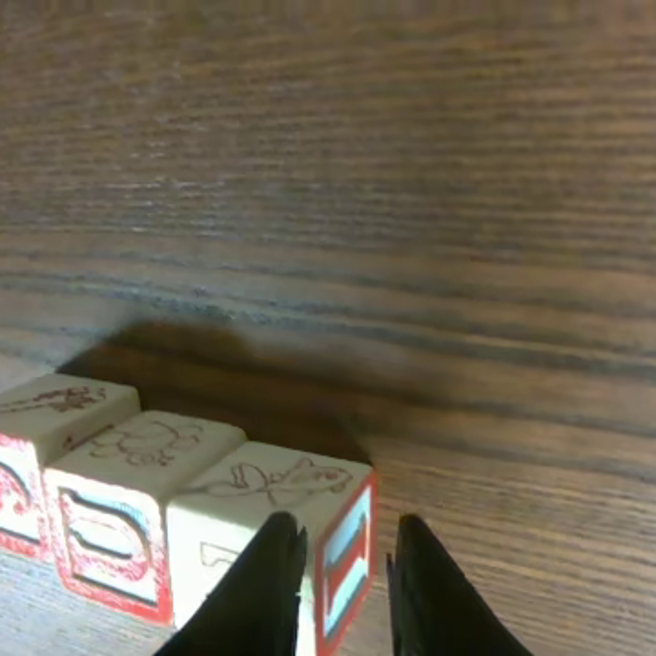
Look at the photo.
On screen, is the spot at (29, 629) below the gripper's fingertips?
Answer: yes
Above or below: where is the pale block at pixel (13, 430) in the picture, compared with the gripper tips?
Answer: above
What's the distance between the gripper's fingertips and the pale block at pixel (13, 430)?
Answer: 7.4 centimeters
